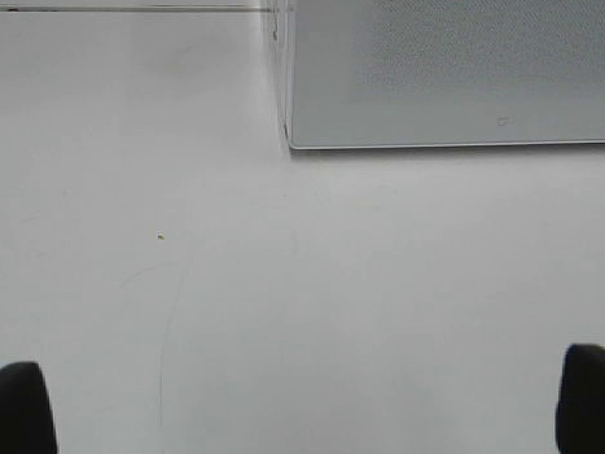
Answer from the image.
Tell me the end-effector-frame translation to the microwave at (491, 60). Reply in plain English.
Looks like 14.5 cm right, 3.6 cm up and 40.1 cm forward.

